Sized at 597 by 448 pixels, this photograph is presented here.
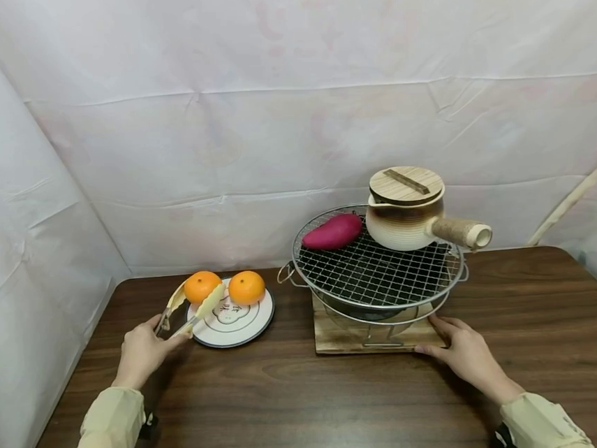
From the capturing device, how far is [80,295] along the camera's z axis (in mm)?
580

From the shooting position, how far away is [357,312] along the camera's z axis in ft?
1.832

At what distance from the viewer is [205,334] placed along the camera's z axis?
1.960 feet

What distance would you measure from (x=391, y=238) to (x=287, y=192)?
0.205 meters

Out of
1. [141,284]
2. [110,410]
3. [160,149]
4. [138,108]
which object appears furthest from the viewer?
[141,284]

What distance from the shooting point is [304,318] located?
637mm

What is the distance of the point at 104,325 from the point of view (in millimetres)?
648

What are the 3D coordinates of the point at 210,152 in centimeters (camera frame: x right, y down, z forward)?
(-14.3, -12.9, 51.8)

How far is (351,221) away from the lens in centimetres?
53.1

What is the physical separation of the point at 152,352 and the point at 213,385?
12.7 cm

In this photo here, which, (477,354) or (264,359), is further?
(264,359)

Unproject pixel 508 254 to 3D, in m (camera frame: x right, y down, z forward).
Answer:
(0.450, 0.072, 0.736)

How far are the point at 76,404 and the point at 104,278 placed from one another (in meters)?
0.264

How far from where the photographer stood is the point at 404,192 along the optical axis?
45.9 centimetres

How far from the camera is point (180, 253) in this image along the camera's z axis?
69.5 centimetres

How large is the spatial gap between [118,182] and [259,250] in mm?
312

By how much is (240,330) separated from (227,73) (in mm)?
475

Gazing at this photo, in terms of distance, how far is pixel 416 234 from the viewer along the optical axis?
0.489 meters

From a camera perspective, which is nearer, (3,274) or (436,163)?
(3,274)

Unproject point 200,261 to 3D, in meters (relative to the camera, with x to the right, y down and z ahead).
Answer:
(-0.221, 0.094, 0.713)

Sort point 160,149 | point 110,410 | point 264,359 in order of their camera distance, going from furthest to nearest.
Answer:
1. point 264,359
2. point 160,149
3. point 110,410

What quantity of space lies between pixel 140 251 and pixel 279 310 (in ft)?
1.088
